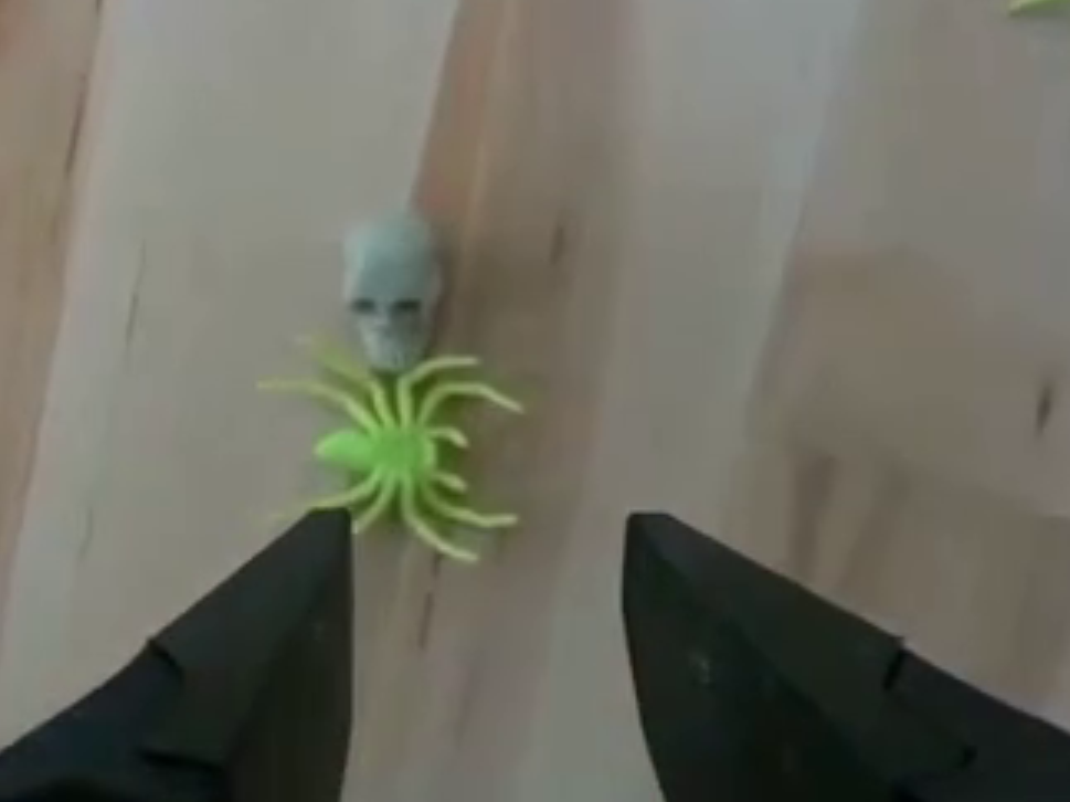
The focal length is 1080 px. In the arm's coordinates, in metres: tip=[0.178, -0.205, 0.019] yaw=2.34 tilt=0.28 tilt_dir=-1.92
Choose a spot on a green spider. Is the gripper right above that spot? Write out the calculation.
Green spider: at (389, 449)
Spot straight below the gripper: (501, 499)
Gap right in the image ≈ -0.014 m
Gap up in the image ≈ 0.005 m
Image right, in the arm's axes = (cos(yaw), sin(yaw)) = (cos(2.34), sin(2.34)) = (-0.696, 0.718)
Image up, in the arm's axes = (-sin(yaw), cos(yaw)) = (-0.718, -0.696)
Move = gap right × image right + gap up × image up = -0.014 × (-0.696, 0.718) + 0.005 × (-0.718, -0.696) = (0.006, -0.014) m
New position = tip + move = (0.178, -0.205) + (0.006, -0.014) = (0.184, -0.219) m
Length of the move = √(0.006² + (-0.014)²) = 0.015 m
Lined up (within 0.02 m)? 0.015 < 0.02, so yes
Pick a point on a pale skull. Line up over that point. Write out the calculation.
Pale skull: at (395, 266)
Spot straight below the gripper: (501, 499)
Gap right in the image ≈ -0.013 m
Gap up in the image ≈ 0.029 m
Image right, in the arm's axes = (cos(yaw), sin(yaw)) = (cos(2.34), sin(2.34)) = (-0.696, 0.718)
Image up, in the arm's axes = (-sin(yaw), cos(yaw)) = (-0.718, -0.696)
Move = gap right × image right + gap up × image up = -0.013 × (-0.696, 0.718) + 0.029 × (-0.718, -0.696) = (-0.012, -0.030) m
New position = tip + move = (0.178, -0.205) + (-0.012, -0.030) = (0.166, -0.235) m
Length of the move = √((-0.012)² + (-0.030)²) = 0.032 m
Already lined up (within 0.02 m)? 0.032 ≥ 0.02, so no
